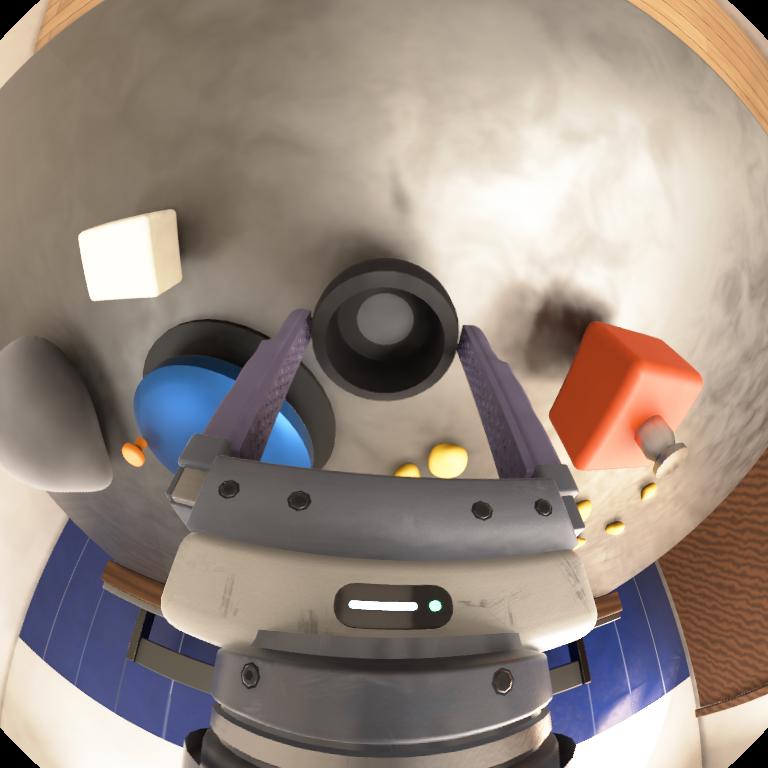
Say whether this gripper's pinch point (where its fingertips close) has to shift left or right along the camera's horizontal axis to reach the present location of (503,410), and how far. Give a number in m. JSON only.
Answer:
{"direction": "right", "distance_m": 0.041}

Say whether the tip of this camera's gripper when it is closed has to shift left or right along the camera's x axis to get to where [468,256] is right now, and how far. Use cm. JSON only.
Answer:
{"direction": "right", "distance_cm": 5.2}

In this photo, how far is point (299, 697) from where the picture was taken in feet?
0.070

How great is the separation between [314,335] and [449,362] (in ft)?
0.225

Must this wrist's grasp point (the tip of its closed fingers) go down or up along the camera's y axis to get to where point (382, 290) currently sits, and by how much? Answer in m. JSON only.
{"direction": "up", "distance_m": 0.021}

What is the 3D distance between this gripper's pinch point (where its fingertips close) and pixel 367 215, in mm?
72

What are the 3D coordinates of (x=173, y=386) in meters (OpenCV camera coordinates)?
(-0.146, 0.002, 0.182)

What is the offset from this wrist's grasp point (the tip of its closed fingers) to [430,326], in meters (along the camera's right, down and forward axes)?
(0.025, -0.004, 0.009)

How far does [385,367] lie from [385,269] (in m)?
0.069

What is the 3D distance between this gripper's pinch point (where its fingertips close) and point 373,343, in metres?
0.018

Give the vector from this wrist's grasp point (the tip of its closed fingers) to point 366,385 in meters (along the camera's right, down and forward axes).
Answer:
(-0.011, 0.030, 0.002)

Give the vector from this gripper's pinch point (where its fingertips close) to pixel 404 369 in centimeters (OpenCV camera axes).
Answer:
(1.1, 2.1, 1.4)

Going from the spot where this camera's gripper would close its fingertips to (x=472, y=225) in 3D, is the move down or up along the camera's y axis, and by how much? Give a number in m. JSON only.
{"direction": "up", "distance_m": 0.068}

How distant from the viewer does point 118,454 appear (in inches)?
12.30

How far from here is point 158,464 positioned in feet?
1.033

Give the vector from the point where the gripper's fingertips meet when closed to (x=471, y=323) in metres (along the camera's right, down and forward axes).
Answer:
(0.059, -0.013, 0.041)

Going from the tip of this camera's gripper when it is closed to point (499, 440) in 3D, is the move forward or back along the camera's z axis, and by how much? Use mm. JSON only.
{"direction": "back", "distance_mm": 62}

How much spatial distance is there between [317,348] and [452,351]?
2.63 inches

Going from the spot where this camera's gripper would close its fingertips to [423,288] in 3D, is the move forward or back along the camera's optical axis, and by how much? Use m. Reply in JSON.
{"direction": "back", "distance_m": 0.033}

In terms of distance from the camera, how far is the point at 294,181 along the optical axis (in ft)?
0.500
